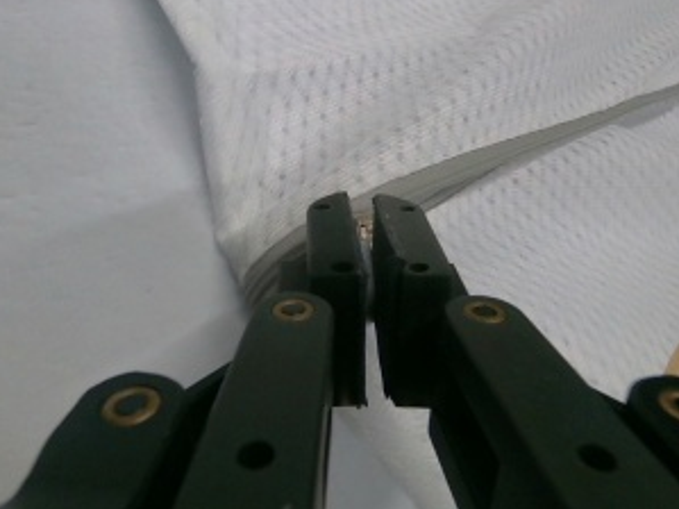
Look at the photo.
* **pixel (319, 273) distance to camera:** 9 cm.
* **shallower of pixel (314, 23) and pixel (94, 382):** Pixel (94, 382).
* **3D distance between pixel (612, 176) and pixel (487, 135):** 7 cm.
